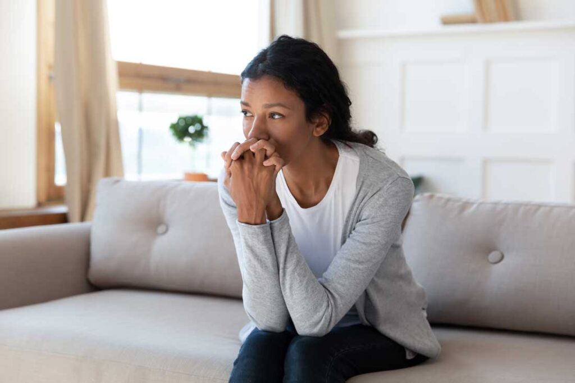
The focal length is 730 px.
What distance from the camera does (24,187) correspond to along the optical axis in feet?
9.05

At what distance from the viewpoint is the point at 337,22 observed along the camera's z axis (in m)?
4.36

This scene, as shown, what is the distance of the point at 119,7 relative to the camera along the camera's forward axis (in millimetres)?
3439

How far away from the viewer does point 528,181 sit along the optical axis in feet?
12.5

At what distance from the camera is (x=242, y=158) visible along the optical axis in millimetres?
1442

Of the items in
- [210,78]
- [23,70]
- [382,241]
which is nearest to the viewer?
[382,241]

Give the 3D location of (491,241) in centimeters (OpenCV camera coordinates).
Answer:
(51, 12, 182)

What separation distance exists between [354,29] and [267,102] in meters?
3.00

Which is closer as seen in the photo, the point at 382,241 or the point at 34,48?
the point at 382,241

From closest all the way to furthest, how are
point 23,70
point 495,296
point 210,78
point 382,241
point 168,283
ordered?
point 382,241
point 495,296
point 168,283
point 23,70
point 210,78

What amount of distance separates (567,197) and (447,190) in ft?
2.04

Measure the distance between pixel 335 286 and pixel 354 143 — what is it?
0.36m

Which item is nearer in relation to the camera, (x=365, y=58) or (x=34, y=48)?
(x=34, y=48)

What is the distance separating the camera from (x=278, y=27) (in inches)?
158

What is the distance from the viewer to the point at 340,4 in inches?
171

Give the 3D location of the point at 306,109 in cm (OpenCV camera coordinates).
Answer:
(4, -17, 147)

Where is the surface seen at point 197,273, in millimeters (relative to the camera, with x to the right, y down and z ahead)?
(-258, 237, 2094)

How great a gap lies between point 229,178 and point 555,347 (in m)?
0.83

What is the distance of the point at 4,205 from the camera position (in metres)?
2.68

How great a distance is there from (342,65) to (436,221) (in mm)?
2501

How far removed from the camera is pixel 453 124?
3.99 metres

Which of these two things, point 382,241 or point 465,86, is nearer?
point 382,241

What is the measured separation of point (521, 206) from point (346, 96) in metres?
0.59
